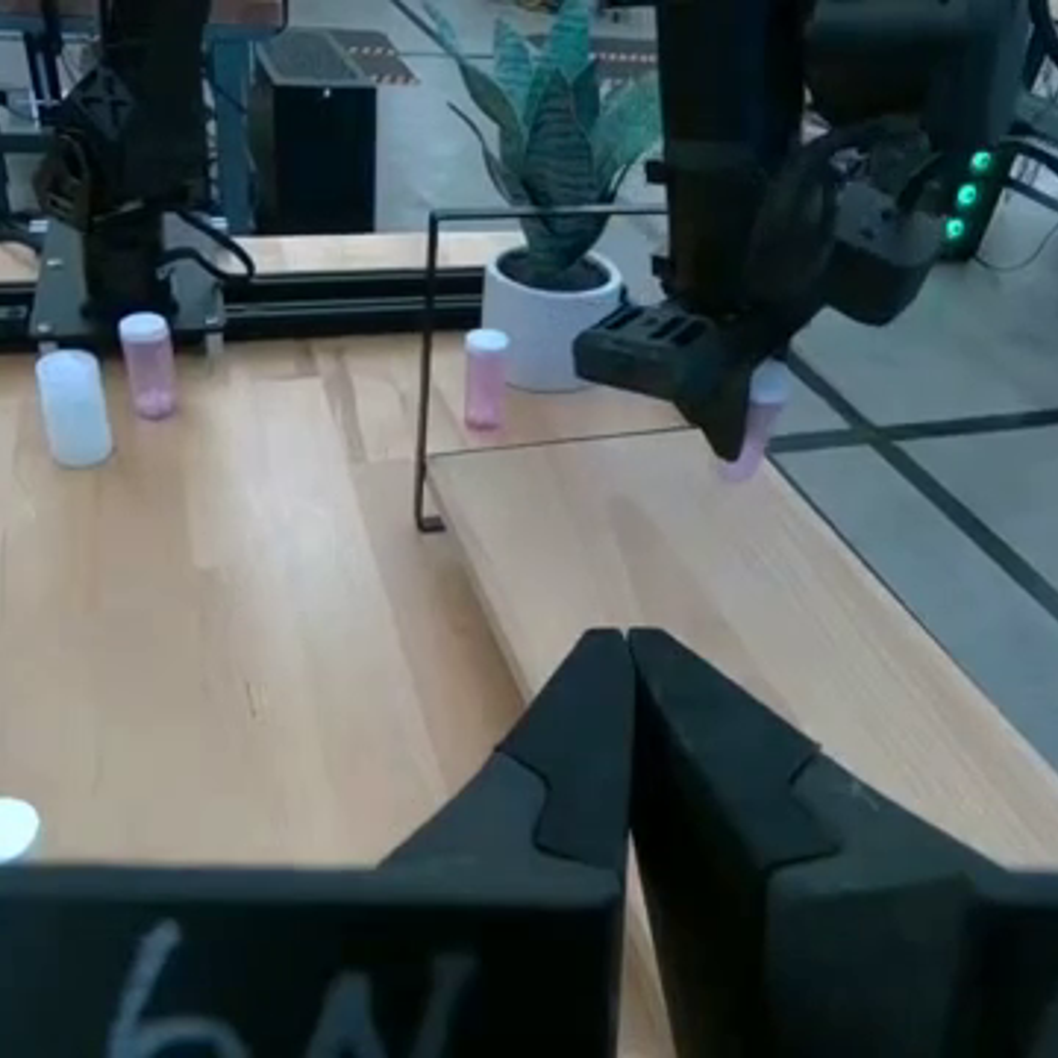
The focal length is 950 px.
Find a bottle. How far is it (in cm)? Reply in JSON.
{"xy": [69, 377], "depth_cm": 53.2}
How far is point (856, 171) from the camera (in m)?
0.366
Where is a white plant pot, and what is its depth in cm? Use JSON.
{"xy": [545, 318], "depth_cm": 65.5}
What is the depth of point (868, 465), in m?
2.327
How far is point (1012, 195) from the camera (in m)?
4.187
